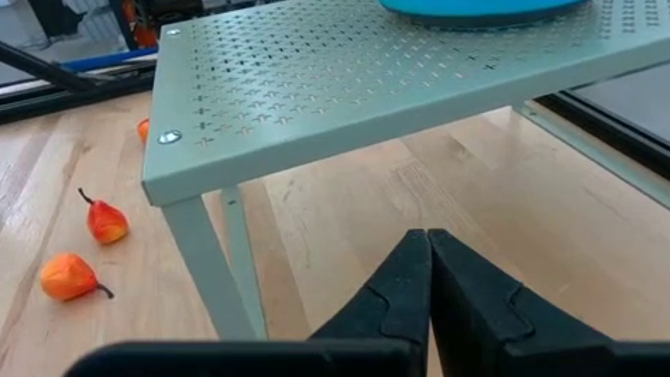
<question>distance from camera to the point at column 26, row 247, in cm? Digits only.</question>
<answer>41.7</answer>
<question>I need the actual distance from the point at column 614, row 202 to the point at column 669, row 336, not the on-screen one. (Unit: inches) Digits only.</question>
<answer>4.7</answer>
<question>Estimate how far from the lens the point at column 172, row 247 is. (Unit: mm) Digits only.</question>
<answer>381</answer>
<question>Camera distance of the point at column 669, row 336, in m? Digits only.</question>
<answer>0.237</answer>
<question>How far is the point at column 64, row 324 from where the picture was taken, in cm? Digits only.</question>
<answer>33.4</answer>
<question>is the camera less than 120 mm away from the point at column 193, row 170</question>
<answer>no</answer>
